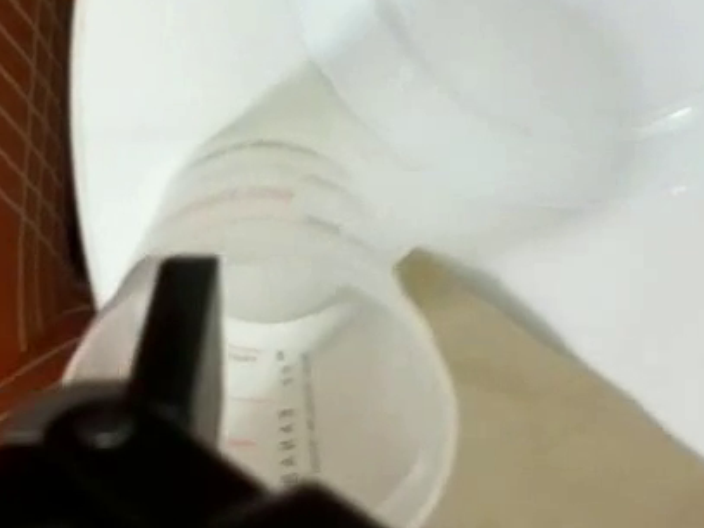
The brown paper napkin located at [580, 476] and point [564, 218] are 9.5 cm apart.
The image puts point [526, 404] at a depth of 42.6 cm.
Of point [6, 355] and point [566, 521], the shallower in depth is point [566, 521].
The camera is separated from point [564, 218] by 40.2 cm.
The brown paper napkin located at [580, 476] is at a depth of 44.0 cm.
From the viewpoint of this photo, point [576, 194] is 39.6 cm away.
